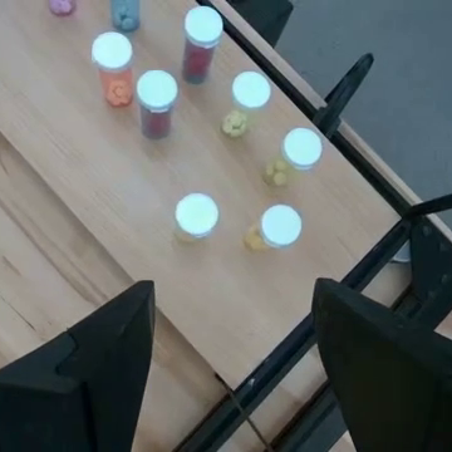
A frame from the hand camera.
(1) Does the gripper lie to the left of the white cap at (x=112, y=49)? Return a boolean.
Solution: false
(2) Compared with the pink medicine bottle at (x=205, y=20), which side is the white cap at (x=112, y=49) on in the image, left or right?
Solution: left
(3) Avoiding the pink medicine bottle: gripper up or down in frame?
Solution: down
